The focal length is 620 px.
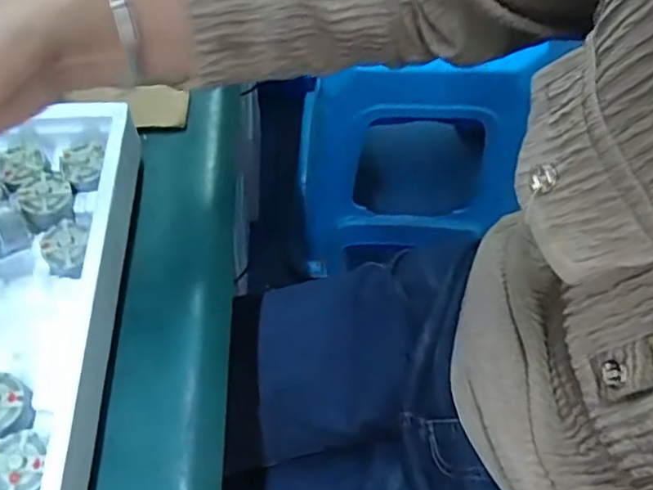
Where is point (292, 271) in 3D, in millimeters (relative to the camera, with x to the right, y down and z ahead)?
(-73, 54, 1232)

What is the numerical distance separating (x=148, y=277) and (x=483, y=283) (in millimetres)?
239

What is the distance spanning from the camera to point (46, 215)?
0.357 m

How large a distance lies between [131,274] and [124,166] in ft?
0.225

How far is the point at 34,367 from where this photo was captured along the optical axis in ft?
1.064

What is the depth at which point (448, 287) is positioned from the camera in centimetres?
48.8

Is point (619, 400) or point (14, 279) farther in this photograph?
point (14, 279)

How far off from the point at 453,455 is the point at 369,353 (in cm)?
9.7

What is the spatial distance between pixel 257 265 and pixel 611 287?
95.7 cm

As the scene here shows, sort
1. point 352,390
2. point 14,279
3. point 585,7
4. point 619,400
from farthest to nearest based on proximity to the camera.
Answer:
1. point 352,390
2. point 14,279
3. point 585,7
4. point 619,400

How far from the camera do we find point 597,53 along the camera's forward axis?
26.2 centimetres

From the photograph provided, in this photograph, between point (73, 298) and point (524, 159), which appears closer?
point (524, 159)

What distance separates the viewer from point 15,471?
0.915 feet

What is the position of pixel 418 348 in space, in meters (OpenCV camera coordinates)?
(0.067, 0.079, 0.477)

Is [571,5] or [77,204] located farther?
[77,204]

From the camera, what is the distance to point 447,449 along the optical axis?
42.6 cm

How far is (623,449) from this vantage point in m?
0.276

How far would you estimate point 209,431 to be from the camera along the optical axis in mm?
337

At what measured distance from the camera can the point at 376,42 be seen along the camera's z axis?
0.381 meters

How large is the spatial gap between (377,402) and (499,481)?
0.370 ft

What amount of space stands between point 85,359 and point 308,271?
914 millimetres

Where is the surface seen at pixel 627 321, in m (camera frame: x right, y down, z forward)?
(0.127, 0.033, 0.282)

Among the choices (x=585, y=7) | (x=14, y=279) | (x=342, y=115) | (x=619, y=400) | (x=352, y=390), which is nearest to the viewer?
(x=619, y=400)
